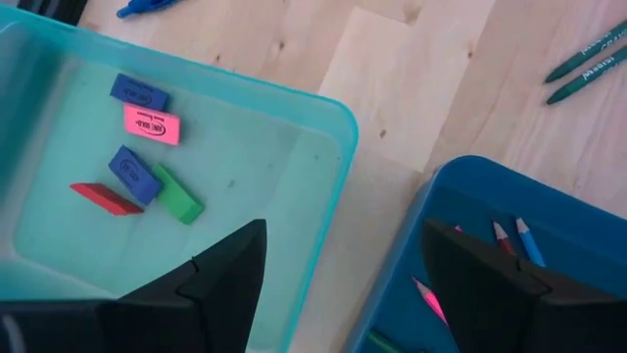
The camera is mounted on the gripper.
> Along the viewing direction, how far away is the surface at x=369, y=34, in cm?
Estimated at 23.5 cm.
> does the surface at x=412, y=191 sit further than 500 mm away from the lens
Nope
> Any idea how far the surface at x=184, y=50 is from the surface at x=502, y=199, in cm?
Looks like 25.8 cm.
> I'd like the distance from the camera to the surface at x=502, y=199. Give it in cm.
Somewhere near 21.0 cm.
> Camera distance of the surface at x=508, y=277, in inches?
Close to 2.6 in.
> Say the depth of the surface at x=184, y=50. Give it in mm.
About 248 mm.
